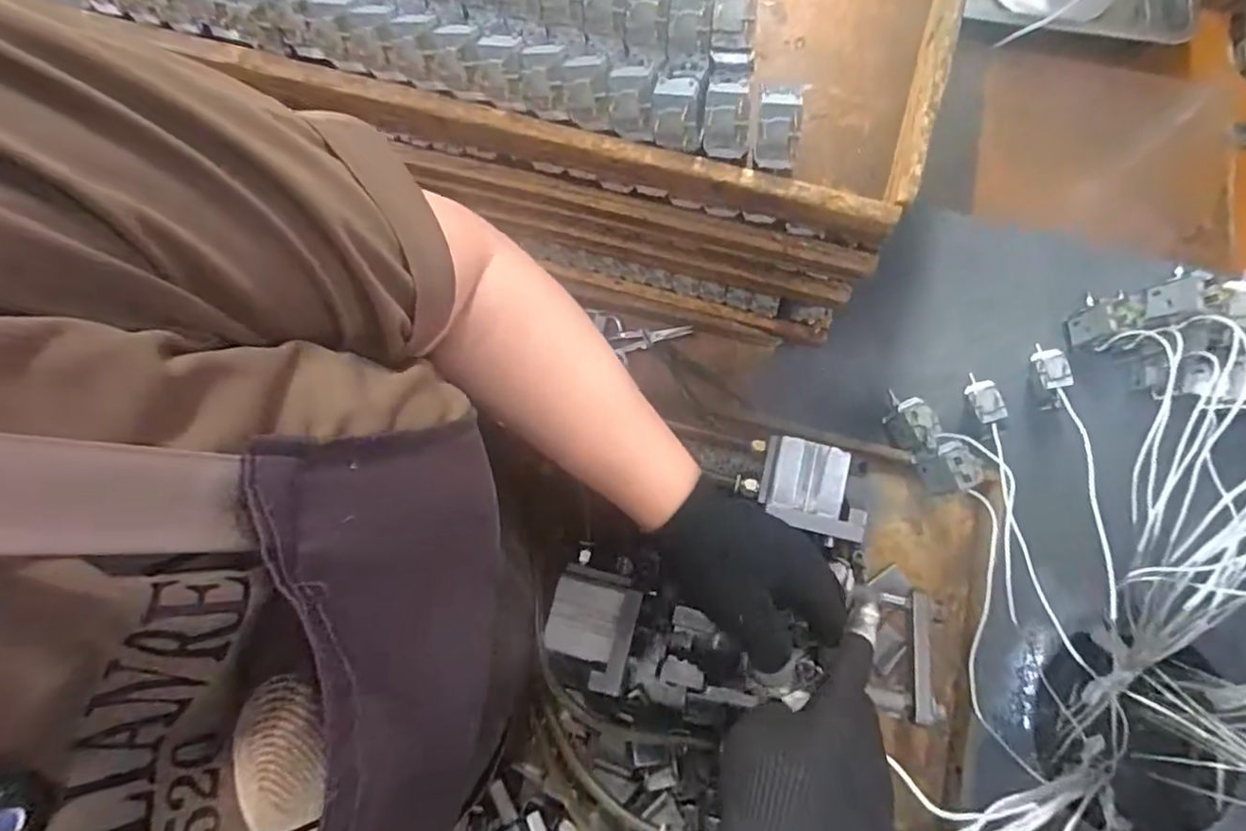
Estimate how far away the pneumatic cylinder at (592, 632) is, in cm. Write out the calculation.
Edge pixels: (605, 572), (577, 689)
Real size: about 8.6 cm
Size in pixels = sqrt((605 - 577)^2 + (689 - 572)^2) = 120 px
Focal length: about 600 px
Distance = focal length * real size / size in pixels = 600 * 8.6 / 120 = 43.0 cm
